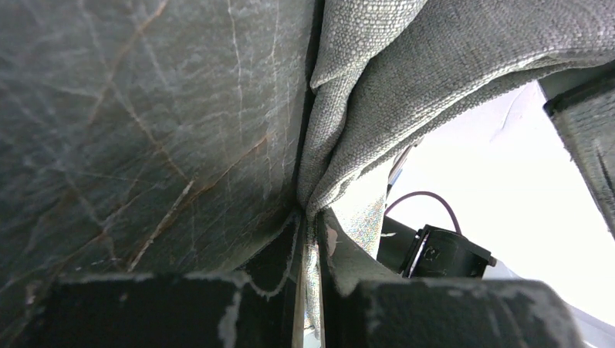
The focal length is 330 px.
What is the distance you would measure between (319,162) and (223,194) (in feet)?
0.146

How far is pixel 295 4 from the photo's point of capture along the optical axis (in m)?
0.077

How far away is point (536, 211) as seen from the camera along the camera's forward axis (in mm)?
622

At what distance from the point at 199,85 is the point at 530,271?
0.792m

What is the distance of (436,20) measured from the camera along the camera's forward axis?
0.088m

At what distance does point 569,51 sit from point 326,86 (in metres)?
0.061

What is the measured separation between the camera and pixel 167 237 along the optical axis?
0.073 metres

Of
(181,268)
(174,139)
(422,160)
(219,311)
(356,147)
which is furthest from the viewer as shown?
(422,160)

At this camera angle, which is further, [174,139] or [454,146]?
[454,146]

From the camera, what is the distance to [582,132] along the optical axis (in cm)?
7.5

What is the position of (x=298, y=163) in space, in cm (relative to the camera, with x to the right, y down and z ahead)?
(-0.3, -0.4, 12.6)

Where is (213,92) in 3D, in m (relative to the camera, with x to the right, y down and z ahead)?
(-0.019, -0.016, 0.066)

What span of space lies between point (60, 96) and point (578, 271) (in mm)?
816

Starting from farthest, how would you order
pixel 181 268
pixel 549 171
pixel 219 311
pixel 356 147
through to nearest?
pixel 549 171 → pixel 356 147 → pixel 181 268 → pixel 219 311

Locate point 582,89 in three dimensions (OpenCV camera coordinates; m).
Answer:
(0.060, -0.018, 0.071)

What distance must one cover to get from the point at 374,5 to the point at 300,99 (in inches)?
1.36

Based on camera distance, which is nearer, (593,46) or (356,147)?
(593,46)

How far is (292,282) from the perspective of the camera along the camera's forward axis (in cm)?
7.3

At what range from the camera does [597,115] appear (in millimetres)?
71

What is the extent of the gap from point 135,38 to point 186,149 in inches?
0.95

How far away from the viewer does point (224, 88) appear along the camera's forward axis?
6.8 cm

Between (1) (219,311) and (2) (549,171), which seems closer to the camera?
(1) (219,311)

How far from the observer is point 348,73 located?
0.321 ft
